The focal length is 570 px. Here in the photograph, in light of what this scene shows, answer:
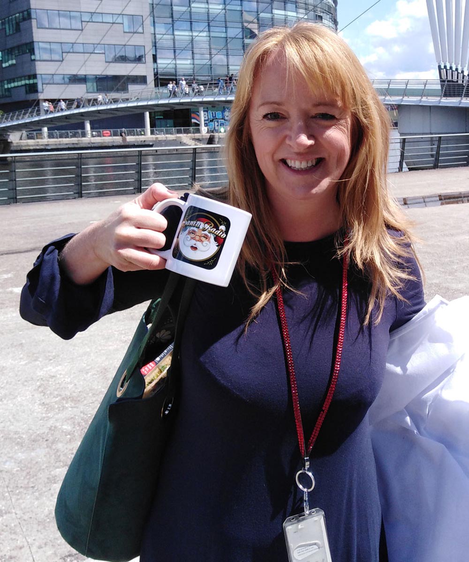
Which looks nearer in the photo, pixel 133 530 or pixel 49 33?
pixel 133 530

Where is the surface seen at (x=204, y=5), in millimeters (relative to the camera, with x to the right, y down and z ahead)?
(-3606, -32846, 67500)

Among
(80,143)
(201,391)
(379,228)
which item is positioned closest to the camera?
(201,391)

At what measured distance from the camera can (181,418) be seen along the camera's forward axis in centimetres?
132

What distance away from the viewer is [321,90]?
1.33 meters

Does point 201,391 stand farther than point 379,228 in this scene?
No

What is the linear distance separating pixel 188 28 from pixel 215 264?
240 ft

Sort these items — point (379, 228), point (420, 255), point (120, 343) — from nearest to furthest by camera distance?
point (379, 228) < point (120, 343) < point (420, 255)

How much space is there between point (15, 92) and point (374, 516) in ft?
232

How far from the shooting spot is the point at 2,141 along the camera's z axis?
50875 millimetres

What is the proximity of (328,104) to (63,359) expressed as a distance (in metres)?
2.95

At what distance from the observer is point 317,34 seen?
1384 mm

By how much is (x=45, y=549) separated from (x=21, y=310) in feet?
4.00

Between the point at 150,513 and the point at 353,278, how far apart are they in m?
0.77

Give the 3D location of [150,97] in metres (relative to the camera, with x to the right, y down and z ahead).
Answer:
(-9.12, -20.04, 61.66)

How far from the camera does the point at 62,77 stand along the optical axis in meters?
62.7

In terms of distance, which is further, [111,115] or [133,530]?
[111,115]

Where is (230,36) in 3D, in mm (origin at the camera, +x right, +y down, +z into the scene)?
(-546, -29966, 69375)

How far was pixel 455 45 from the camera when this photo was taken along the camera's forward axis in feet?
121

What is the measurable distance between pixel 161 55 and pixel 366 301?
235 feet

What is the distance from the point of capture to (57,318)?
1.31 m

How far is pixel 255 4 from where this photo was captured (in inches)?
2751

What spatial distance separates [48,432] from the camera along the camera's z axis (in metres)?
2.87
